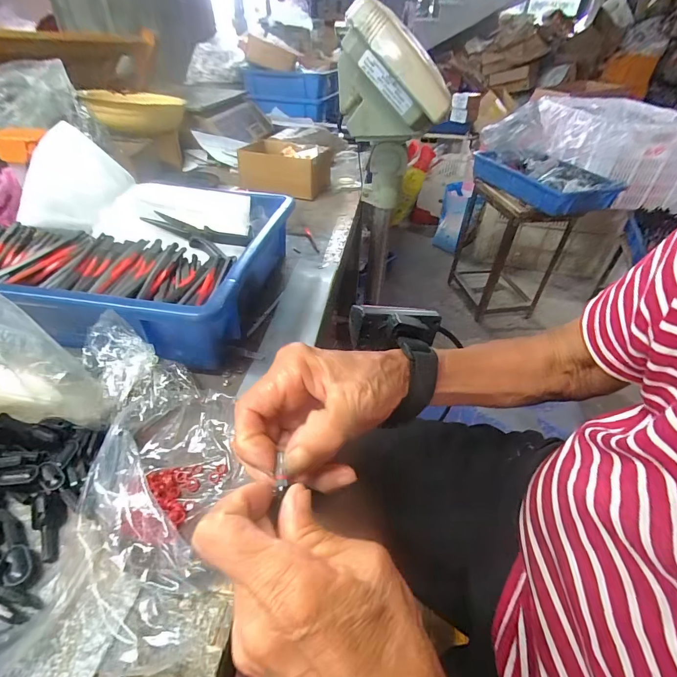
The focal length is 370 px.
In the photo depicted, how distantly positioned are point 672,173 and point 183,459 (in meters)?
1.84

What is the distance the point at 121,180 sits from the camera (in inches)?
17.56

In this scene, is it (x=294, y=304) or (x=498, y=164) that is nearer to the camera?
(x=294, y=304)

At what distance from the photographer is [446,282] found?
1679 millimetres

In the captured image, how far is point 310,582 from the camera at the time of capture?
13.1 centimetres

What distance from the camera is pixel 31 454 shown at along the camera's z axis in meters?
0.25

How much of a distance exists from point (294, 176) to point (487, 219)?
1.39 metres

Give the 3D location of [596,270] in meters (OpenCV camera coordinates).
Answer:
(1.124, -0.296, 1.622)

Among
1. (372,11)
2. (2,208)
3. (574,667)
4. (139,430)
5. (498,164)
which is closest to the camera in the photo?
(574,667)

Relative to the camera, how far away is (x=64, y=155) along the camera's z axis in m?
0.41

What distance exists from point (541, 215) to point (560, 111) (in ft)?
2.40

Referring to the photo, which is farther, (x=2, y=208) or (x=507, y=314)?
(x=507, y=314)

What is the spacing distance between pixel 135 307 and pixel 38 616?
0.20 meters

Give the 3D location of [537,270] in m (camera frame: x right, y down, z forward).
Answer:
(0.940, -0.320, 1.756)

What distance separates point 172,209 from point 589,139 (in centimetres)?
147.9

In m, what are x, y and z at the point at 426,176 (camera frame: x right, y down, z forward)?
(0.482, -0.887, 2.037)

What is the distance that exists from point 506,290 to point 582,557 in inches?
62.45

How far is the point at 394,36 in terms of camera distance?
0.42 meters

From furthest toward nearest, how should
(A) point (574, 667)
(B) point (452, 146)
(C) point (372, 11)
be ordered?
(B) point (452, 146) → (C) point (372, 11) → (A) point (574, 667)

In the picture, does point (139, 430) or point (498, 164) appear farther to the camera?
point (498, 164)

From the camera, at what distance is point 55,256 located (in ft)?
1.21

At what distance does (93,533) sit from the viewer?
0.711 feet

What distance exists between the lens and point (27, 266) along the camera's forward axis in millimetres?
353
